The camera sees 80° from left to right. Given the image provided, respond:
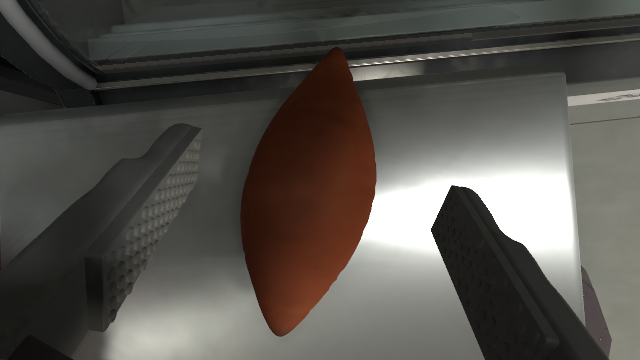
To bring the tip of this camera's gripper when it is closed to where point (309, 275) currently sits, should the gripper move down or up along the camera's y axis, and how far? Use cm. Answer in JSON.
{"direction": "down", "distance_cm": 4.2}

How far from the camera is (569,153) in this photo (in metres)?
0.243

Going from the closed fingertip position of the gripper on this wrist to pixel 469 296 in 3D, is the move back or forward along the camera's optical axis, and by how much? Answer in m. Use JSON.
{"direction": "back", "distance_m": 0.031}

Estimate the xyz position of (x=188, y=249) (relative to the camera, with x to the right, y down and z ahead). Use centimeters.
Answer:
(-7.8, 4.1, 22.7)

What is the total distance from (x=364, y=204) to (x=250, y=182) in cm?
5.4

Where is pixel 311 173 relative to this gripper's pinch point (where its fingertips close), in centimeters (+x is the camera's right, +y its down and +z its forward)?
(-0.5, -0.3, 2.1)

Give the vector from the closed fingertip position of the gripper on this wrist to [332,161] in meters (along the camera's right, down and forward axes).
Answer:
(0.004, -0.008, 0.024)

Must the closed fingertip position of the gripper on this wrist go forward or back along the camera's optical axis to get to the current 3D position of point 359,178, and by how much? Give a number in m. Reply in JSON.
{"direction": "forward", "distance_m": 0.031}

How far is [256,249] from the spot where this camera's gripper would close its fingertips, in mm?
50

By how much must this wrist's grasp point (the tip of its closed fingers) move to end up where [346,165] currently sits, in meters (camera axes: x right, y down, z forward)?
(0.010, -0.007, 0.027)

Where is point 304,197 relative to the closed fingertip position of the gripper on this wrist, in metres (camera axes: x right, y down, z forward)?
(-0.008, 0.008, 0.020)

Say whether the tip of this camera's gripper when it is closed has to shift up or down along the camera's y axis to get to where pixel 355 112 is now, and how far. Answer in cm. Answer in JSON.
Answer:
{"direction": "up", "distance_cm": 3.3}

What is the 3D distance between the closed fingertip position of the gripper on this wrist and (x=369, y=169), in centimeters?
4.5

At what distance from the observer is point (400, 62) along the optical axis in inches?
18.90

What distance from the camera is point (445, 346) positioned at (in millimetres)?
240

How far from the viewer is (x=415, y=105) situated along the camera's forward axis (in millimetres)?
233

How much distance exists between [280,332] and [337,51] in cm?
14.5

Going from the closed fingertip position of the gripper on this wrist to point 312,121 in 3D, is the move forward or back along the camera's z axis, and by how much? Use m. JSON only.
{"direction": "forward", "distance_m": 0.028}

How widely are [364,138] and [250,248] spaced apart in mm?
74

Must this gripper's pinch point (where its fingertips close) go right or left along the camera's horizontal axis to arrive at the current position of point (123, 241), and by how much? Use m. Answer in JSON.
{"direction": "left", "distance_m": 0.044}
